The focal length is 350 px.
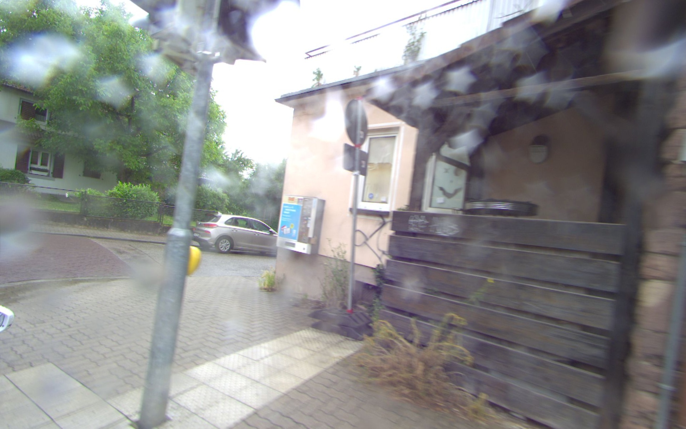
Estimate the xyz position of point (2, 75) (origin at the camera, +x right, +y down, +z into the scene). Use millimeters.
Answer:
(-15396, -6452, 15878)

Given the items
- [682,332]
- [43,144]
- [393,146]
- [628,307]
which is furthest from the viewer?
[43,144]

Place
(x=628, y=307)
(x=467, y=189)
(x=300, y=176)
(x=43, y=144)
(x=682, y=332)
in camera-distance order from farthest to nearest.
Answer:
(x=43, y=144), (x=300, y=176), (x=467, y=189), (x=628, y=307), (x=682, y=332)

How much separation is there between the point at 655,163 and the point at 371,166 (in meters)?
4.06

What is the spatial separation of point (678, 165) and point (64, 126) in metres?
23.9

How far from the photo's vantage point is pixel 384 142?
610 cm

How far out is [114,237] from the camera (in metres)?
12.6

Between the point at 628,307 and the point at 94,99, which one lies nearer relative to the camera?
the point at 628,307

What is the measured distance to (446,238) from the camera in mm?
3264

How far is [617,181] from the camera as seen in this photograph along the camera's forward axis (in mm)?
3644

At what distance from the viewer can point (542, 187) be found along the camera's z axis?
4293 millimetres

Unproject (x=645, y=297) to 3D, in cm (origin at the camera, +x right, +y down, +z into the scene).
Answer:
(194, 45, 227)

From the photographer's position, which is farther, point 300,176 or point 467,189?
point 300,176

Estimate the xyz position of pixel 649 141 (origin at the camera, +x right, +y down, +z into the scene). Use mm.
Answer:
(2045, -537, 2365)

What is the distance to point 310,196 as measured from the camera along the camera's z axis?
7.03 m

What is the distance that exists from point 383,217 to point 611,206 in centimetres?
300

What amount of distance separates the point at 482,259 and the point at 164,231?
15.1 meters

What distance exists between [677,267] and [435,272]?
1633 millimetres

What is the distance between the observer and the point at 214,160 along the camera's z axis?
2455cm

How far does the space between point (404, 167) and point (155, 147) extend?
2196 cm

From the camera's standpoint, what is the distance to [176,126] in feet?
61.5

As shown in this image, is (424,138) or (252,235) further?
(252,235)

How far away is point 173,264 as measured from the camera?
31.2 feet
